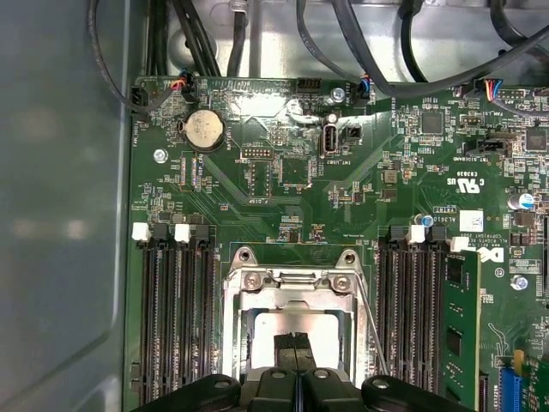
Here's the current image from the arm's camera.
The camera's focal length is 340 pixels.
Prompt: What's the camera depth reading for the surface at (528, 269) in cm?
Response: about 18.3 cm

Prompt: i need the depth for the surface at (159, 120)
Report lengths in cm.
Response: about 18.3 cm

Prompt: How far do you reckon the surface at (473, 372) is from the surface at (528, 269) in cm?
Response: about 7.1 cm

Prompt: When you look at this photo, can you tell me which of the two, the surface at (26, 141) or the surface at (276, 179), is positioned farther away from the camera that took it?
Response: the surface at (276, 179)

